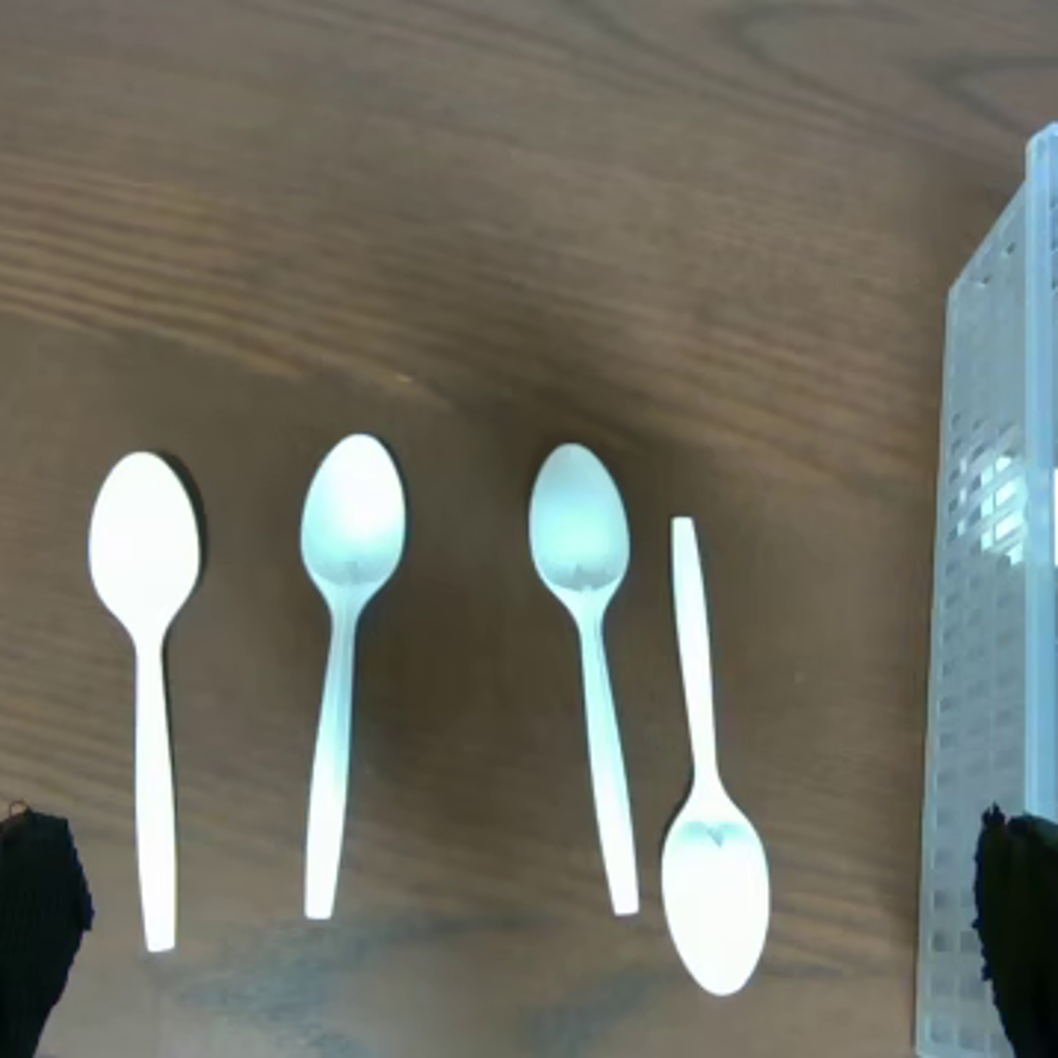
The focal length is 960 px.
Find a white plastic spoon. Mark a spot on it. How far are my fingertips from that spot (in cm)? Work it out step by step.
Where the fingertips would meet: at (509, 866), depth ≈ 9.5 cm
White plastic spoon: at (146, 545), depth ≈ 34.1 cm
Ahead = object depth − fingertip depth = 34.1 − 9.5 = 24.6 cm
Right of the fingertips ≈ -13.2 cm
Down from the fingertips ≈ -2.7 cm
Total distance = √(ahead² + right² + down²) = √(24.6² + (-13.2)² + (-2.7)²) = 28.0 cm
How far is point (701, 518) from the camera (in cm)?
37.9
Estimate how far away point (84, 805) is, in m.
0.32
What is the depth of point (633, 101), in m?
0.46
